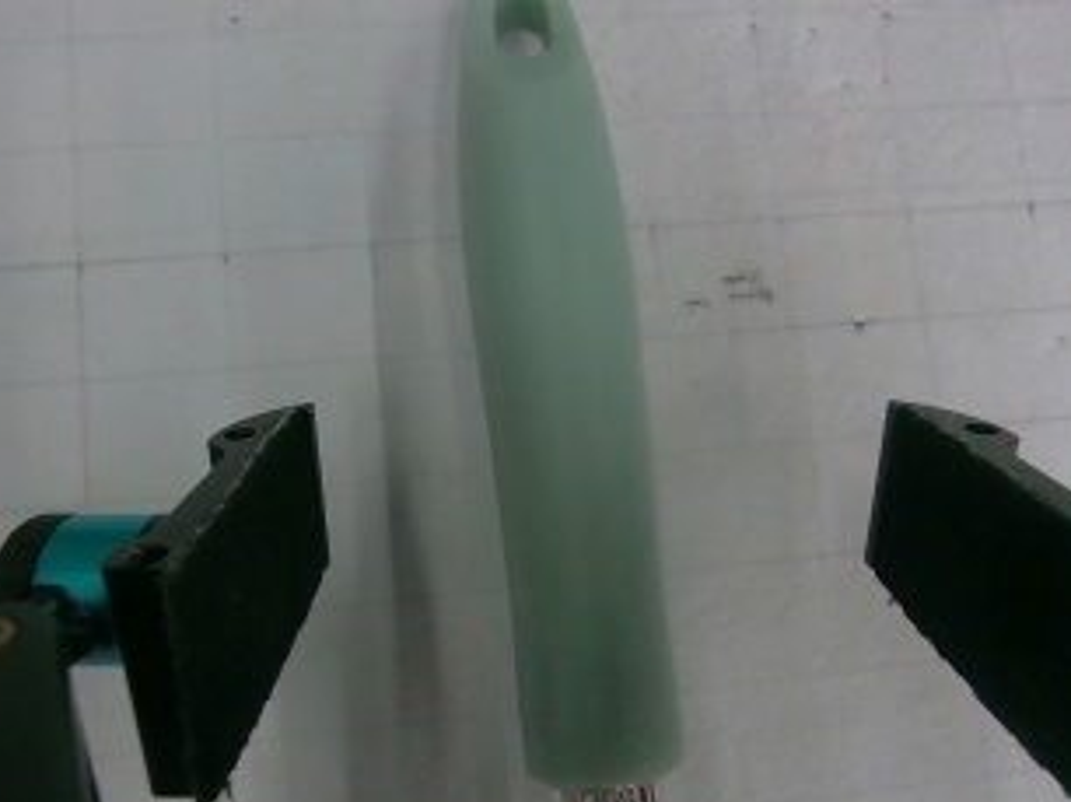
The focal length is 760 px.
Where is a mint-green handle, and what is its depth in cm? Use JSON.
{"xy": [540, 197], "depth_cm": 10.8}
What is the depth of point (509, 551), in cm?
10.8
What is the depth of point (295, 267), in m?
0.126
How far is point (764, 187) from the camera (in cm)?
13.4
